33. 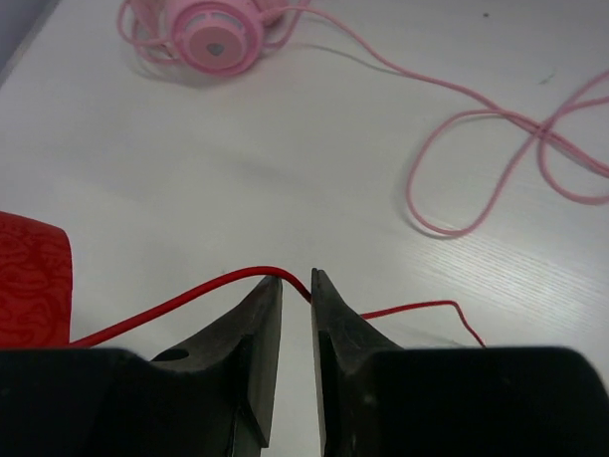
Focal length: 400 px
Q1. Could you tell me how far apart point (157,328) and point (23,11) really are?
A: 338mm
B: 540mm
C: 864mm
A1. B

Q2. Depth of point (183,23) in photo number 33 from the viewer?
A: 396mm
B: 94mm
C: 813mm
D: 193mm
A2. A

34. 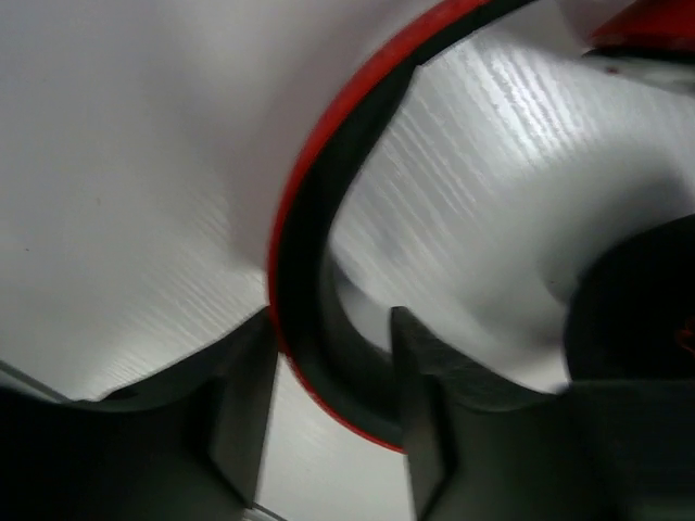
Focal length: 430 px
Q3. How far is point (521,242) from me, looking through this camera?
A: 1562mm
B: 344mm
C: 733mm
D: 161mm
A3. D

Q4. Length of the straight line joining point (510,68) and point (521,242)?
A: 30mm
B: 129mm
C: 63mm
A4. C

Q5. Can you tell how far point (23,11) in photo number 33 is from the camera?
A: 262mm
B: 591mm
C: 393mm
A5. B

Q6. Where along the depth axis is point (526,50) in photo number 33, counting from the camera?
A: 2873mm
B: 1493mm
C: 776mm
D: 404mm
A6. D

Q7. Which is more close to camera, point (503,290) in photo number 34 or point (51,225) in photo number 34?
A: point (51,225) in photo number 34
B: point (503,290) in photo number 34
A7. A

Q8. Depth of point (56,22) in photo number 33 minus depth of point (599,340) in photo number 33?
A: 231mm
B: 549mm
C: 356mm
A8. A

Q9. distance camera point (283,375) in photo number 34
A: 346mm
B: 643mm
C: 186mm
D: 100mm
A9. C

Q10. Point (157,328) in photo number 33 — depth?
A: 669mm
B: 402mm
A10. B

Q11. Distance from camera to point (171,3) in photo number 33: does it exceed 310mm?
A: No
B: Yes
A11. B

